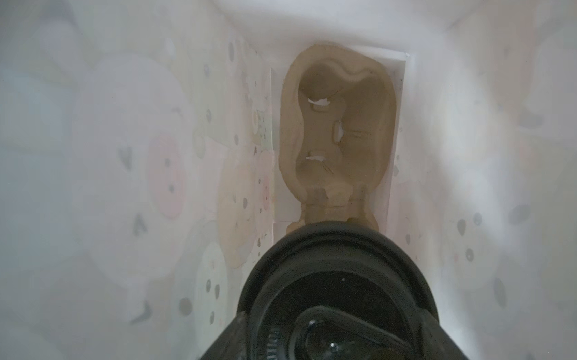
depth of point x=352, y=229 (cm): 9.2
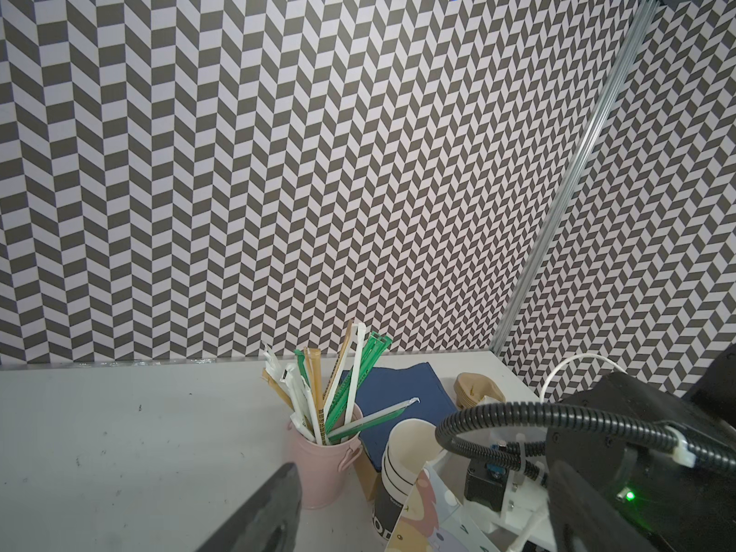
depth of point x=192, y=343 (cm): 63.3
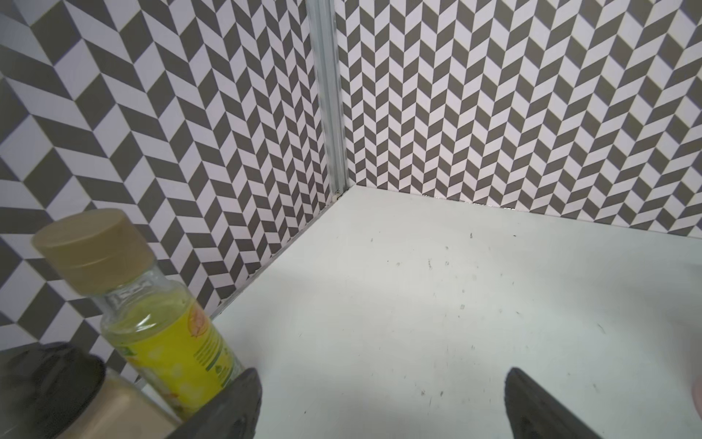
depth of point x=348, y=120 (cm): 46.5
